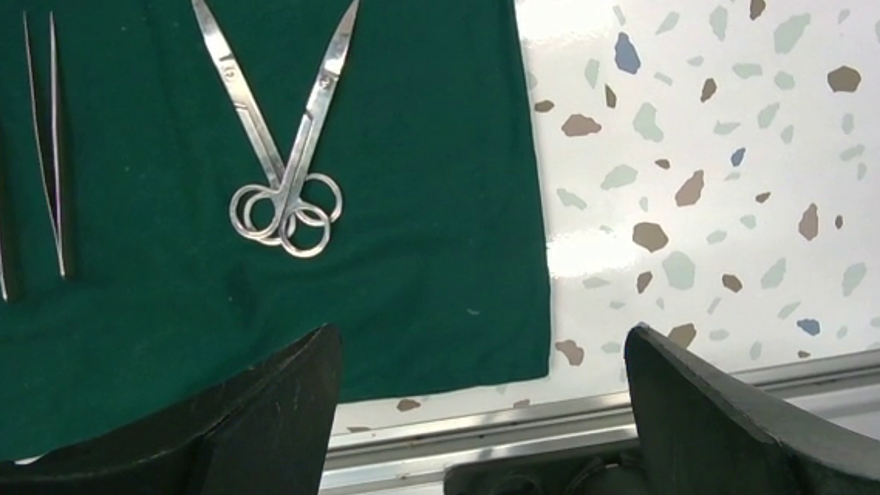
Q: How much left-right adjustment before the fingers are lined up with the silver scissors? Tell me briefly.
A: Roughly 106 mm to the left for the silver scissors.
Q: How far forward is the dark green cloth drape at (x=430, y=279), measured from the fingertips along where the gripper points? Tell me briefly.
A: Looks like 130 mm.
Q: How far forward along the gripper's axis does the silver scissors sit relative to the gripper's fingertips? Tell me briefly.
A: Still 159 mm.
